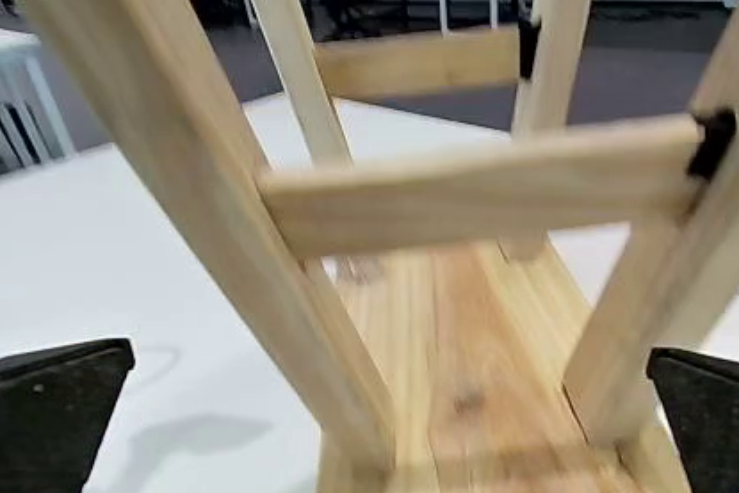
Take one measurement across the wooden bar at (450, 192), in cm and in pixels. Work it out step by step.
Physical span ≈ 9.5 cm
Opposite edges: (270, 214), (686, 164)
Span in pixels = √((686 − 270)² + (214 − 164)²) = 419 px
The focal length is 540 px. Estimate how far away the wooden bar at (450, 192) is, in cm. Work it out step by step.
Distance = focal length × physical span ÷ span in pixels = 540 × 9.5 ÷ 419 = 12.2 cm
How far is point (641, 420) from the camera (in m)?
0.20
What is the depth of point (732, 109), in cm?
11.5
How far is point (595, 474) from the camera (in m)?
0.19
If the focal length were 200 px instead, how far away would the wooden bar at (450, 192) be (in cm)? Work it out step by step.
Distance = focal length × physical span ÷ span in pixels = 200 × 9.5 ÷ 419 = 4.5 cm
